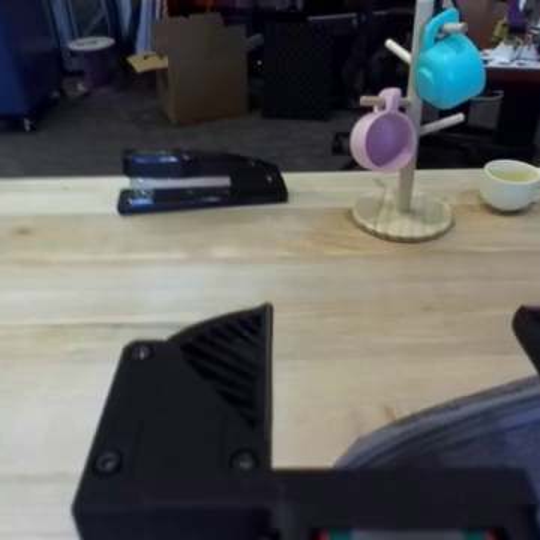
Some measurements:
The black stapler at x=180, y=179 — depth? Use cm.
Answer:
It's 58.2 centimeters away.
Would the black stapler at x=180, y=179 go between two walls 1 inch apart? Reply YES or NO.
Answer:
NO
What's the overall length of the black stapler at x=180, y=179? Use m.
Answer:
I'd guess 0.165 meters.
